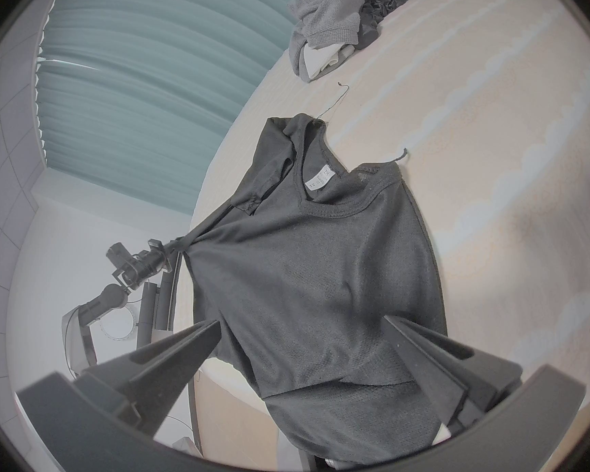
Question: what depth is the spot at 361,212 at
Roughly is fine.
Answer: 13 cm

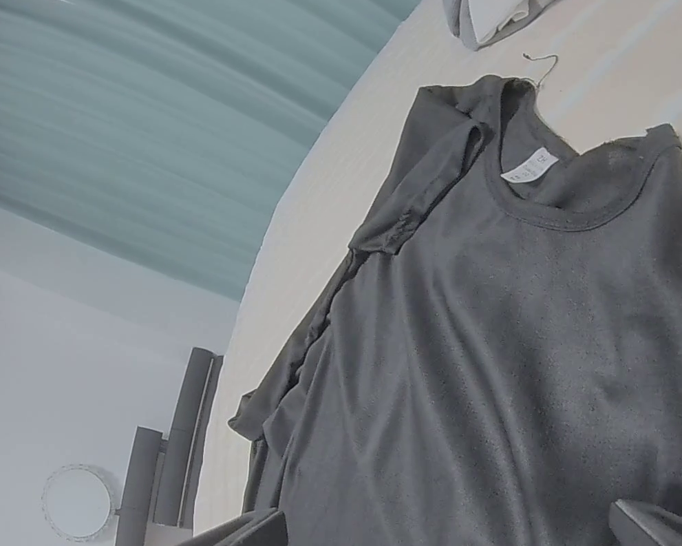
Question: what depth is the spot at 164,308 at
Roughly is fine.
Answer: 257 cm

